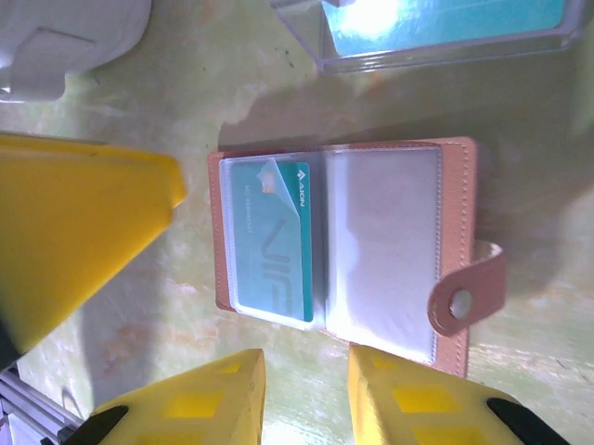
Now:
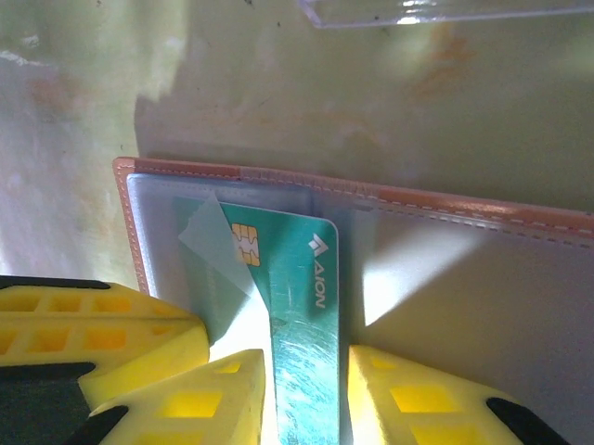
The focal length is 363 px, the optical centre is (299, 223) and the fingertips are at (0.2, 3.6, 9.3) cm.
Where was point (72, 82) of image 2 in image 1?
[177, 113]
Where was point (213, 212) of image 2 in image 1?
[273, 164]
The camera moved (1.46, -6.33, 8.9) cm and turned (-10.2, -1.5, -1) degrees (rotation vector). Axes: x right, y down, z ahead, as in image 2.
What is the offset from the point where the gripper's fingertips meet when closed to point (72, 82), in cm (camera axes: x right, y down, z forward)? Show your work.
Same point in image 1: (177, 113)
Lens distortion: small
Corrected for the turn = (177, 113) rotated by (10.2, 1.5, 1) degrees = (181, 37)
Disparity in x = 181 - 72 = 109 px
Pixels from centre = 181 - 299 = -118 px
Depth = (focal length * move right - pixels from centre * move ahead) / disparity = (363 * 1.46 - (-118) * 8.9) / 109 = (529.98 - (-1050.2)) / 109 = 1580.18 / 109 = 14.5 cm
Right of the camera = (x - centre x) * depth / focal length = (72 - 299) * 14.5 / 363 = -9.1 cm
Down from the camera = (y - centre y) * depth / focal length = (82 - 223) * 14.5 / 363 = -5.6 cm
From the fingertips = (right, down, depth) - fingertips = (-9.1, -5.6, 14.5) - (0.2, 3.6, 9.3) = (-9.3, -9.2, 5.2) cm
Between the fingers? no
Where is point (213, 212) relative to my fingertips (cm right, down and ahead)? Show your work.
Same point in image 1: (273, 164)
Lens distortion: small
Corrected for the turn = (273, 164) rotated by (10.2, 1.5, 1) degrees = (283, 95)
Disparity in y = 95 - 212 = -117 px
Pixels from centre = 95 - 223 = -128 px
Depth = (focal length * move down - pixels from centre * move ahead) / disparity = (363 * (-6.33) - (-128) * 8.9) / (-117) = (-2297.79 - (-1139.2)) / (-117) = -1158.59 / (-117) = 9.9 cm
Right of the camera = (x - centre x) * depth / focal length = (213 - 299) * 9.9 / 363 = -2.3 cm
Down from the camera = (y - centre y) * depth / focal length = (212 - 223) * 9.9 / 363 = -0.3 cm
From the fingertips = (right, down, depth) - fingertips = (-2.3, -0.3, 9.9) - (0.2, 3.6, 9.3) = (-2.5, -3.9, 0.6) cm
Between the fingers? no
